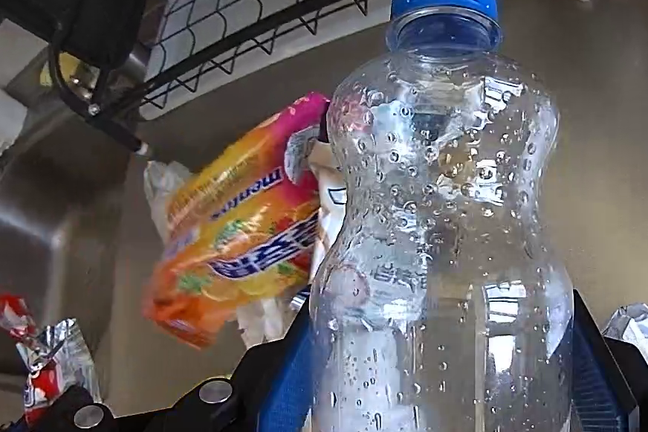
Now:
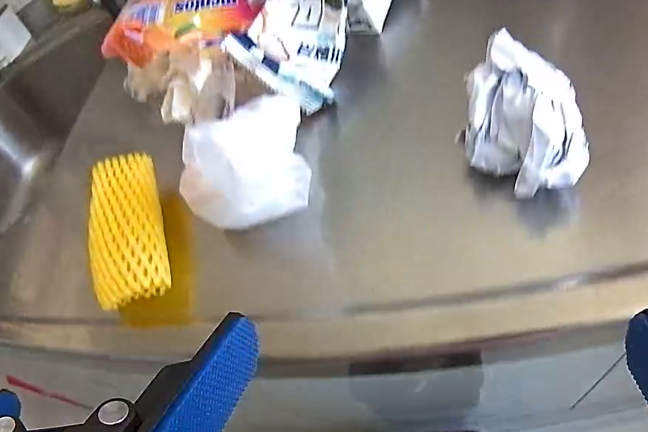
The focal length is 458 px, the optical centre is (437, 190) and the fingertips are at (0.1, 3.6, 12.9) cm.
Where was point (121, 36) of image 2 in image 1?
[162, 309]
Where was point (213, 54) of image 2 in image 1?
[274, 286]
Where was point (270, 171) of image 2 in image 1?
out of view
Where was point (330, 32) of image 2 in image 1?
[405, 245]
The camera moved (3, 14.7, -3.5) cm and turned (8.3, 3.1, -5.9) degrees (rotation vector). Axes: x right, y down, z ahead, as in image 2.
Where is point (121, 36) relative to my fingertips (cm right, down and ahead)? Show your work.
Match in image 1: (162, 309)
Lens distortion: too large to triangulate
Depth ~ 17.9 cm
Right of the camera ~ -15.8 cm
Down from the camera ~ -7.7 cm
Offset = (right, down, depth) - fingertips = (-15.8, -7.7, 17.9) - (0.1, 3.6, 12.9) = (-15.9, -11.3, 5.0) cm
Between the fingers? no
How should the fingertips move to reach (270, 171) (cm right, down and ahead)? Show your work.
Match in image 1: out of view, so can't triangulate
Depth ~ 19.6 cm
Right of the camera ~ -7.5 cm
Down from the camera ~ -0.9 cm
Offset = (right, down, depth) - fingertips = (-7.5, -0.9, 19.6) - (0.1, 3.6, 12.9) = (-7.6, -4.5, 6.7) cm
Between the fingers? no
